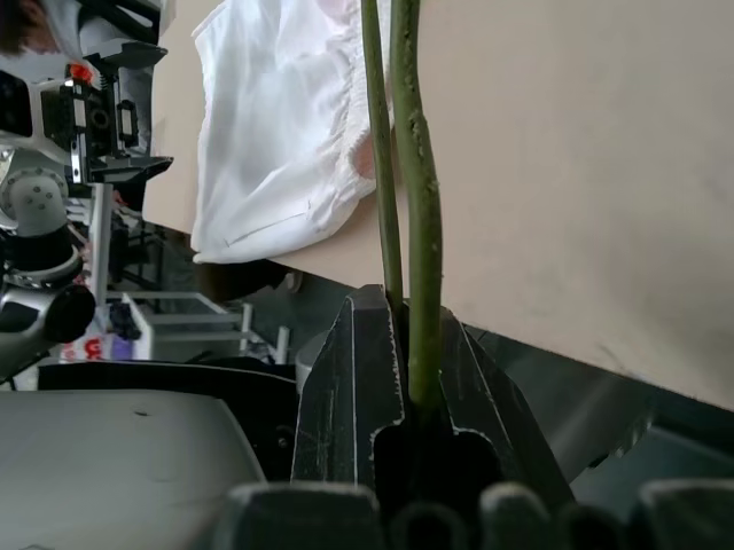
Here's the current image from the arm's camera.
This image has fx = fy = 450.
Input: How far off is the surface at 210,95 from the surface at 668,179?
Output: around 0.402m
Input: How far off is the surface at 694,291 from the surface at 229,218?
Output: around 0.356m
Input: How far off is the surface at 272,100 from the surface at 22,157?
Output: around 0.221m
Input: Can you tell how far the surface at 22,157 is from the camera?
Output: around 0.376m
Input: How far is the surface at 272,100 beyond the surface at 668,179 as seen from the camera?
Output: around 0.218m
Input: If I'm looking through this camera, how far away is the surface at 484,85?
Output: around 0.189m
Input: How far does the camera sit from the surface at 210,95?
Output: around 0.427m
